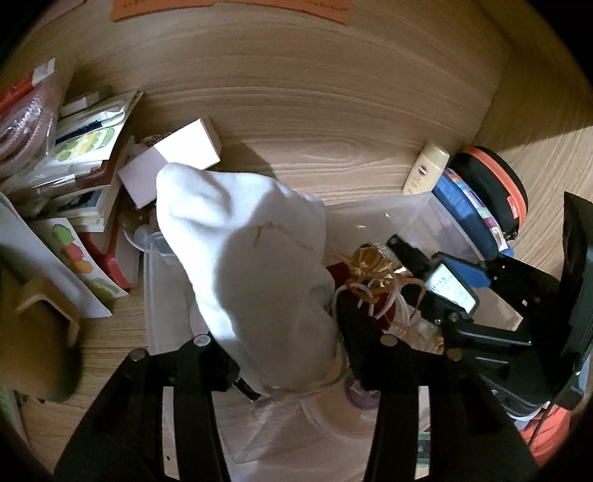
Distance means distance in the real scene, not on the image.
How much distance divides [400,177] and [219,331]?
1.135 feet

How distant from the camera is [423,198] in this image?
0.672 ft

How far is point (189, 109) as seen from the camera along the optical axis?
0.535 feet

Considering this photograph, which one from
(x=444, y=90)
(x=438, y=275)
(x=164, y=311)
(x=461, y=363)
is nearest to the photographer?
(x=461, y=363)

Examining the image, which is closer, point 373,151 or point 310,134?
point 310,134

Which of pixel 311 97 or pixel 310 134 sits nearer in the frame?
pixel 311 97

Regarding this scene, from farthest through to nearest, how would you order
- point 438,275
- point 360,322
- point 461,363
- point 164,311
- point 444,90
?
point 444,90 → point 438,275 → point 164,311 → point 360,322 → point 461,363

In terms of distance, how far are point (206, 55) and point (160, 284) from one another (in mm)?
179

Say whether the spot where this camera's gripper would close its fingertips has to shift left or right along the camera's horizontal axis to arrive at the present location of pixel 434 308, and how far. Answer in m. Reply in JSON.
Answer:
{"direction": "right", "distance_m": 0.092}

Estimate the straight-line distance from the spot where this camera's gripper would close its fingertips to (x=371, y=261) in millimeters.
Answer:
54

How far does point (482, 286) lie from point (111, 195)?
0.941ft

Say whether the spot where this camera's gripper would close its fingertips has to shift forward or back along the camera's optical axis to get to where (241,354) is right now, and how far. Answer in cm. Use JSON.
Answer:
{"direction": "back", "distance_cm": 5.7}

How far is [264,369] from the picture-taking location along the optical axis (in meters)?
0.07

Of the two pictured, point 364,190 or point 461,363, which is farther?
point 364,190

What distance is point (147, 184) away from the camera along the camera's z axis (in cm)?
13.0

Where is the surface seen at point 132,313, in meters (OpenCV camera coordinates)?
(-0.142, 0.064, 0.153)

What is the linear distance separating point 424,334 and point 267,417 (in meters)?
0.16

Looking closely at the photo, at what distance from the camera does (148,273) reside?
107 mm

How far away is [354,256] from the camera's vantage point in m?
0.15

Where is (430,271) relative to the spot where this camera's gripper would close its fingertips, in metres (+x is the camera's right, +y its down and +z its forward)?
(0.095, -0.012, 0.009)

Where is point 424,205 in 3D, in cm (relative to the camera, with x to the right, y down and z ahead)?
(13.7, -3.6, 21.3)

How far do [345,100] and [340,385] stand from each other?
9.75 inches

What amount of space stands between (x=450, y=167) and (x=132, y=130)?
0.46 m

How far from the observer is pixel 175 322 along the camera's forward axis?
0.387 ft

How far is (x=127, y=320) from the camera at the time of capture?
14.7 centimetres

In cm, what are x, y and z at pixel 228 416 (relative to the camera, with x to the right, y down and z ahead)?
(-4.8, 12.7, 12.2)

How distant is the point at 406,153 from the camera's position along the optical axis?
294 millimetres
